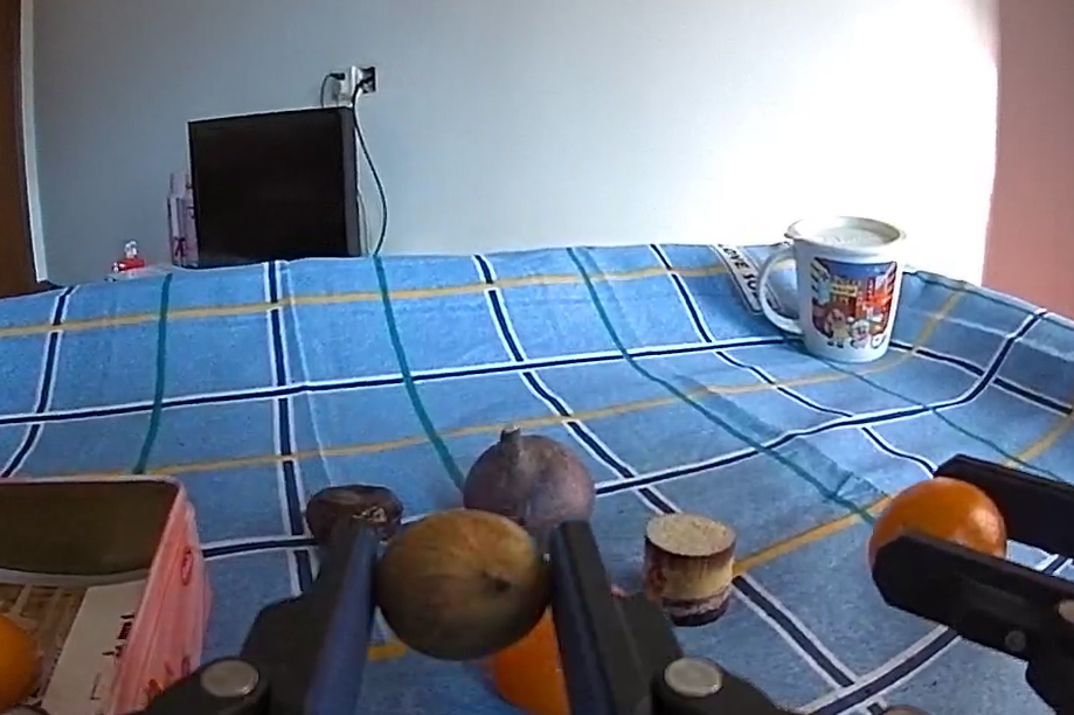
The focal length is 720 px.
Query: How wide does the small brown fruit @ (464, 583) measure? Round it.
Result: About 3 cm, judging by the image.
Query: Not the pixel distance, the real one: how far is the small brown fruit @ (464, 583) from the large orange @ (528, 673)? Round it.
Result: Estimated: 9 cm.
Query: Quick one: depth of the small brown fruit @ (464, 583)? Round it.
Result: Roughly 11 cm.
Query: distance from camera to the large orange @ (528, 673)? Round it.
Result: 18 cm, roughly.
